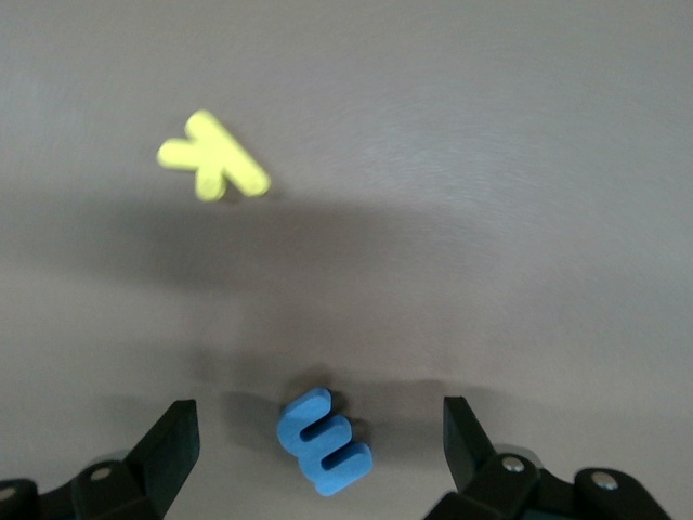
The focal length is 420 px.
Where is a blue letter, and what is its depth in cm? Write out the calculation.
Position in the image: (326, 442)
Edges: (293, 401), (351, 482)
Size in pixels = √((351 - 293)² + (482 - 401)²) = 100 px
Actual size ≈ 3.7 cm
Distance = focal length × actual size / size in pixels = 420 × 3.7 / 100 = 15.5 cm
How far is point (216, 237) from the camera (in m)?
0.148
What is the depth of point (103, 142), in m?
0.143
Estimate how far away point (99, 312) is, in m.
0.151
